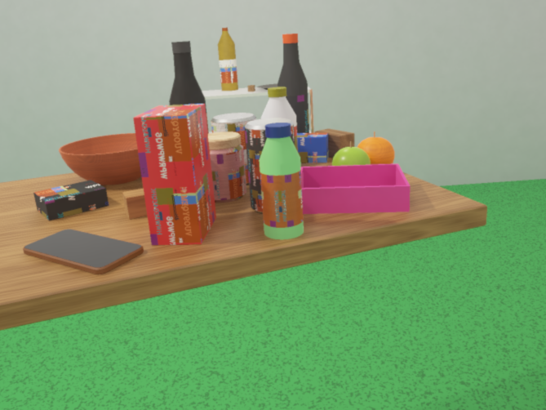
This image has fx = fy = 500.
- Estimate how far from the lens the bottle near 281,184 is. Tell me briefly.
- Roughly 57.8 cm from the viewpoint.
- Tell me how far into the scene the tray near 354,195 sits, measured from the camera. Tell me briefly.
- Maybe 66.3 cm.
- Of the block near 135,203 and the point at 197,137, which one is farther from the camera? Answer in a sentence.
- The block near 135,203, it's more distant.
